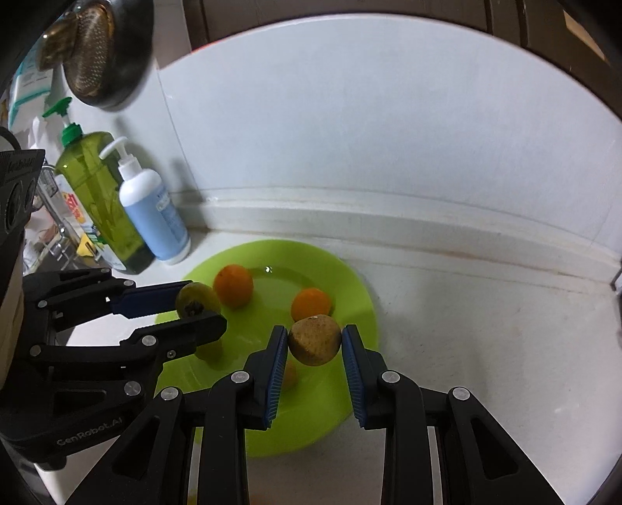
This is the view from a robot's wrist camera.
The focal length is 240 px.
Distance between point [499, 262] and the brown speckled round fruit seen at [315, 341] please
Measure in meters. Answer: ~0.263 m
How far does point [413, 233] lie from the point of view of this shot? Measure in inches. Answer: 9.8 in.
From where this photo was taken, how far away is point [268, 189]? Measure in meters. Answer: That's 0.276 m.
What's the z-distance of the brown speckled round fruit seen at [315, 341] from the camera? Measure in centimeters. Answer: About 11.2 cm.
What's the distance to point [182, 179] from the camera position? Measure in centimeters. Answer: 29.2 cm.
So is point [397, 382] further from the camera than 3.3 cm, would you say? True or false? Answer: True
